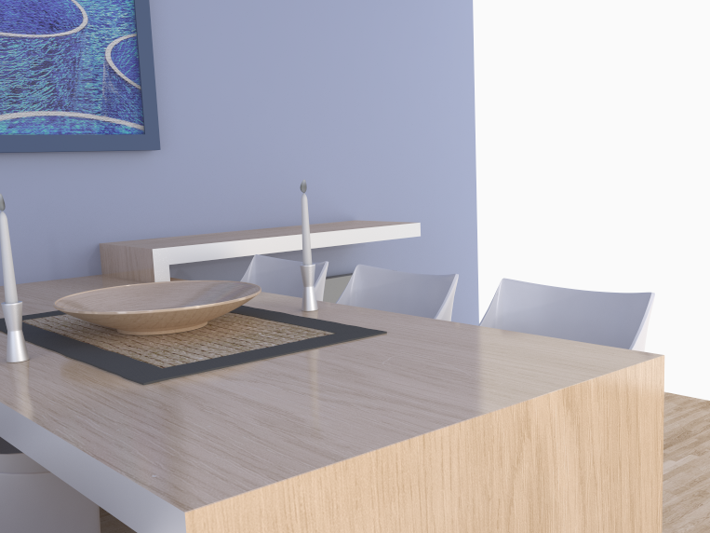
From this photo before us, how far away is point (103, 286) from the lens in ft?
9.49

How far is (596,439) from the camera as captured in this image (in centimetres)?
141

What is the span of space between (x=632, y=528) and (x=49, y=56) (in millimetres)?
2538

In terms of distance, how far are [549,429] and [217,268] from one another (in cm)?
246

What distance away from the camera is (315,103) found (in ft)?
12.7

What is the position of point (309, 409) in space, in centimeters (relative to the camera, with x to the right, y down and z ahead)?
(-7, 22, 129)

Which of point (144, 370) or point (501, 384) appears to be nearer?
point (501, 384)

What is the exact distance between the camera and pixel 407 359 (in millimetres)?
1598

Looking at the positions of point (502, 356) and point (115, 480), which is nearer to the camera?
point (115, 480)

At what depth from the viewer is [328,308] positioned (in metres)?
2.22

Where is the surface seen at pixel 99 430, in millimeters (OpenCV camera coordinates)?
(-379, 244, 1225)

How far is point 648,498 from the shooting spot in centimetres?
154

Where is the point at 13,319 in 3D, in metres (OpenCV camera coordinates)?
(-0.70, 0.11, 1.72)

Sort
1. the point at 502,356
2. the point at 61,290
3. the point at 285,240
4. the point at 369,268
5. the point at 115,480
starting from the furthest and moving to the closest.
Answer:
the point at 285,240, the point at 61,290, the point at 369,268, the point at 502,356, the point at 115,480

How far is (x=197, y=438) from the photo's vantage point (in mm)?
1169

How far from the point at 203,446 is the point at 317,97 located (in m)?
2.93

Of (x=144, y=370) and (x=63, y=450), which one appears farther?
(x=144, y=370)

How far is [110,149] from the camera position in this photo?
10.4 feet

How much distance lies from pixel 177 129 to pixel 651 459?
97.4 inches

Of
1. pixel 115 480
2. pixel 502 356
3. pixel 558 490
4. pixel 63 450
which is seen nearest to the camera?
pixel 115 480

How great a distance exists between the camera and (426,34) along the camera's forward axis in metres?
4.29

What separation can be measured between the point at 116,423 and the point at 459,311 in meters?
3.45

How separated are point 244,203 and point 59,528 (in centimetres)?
234
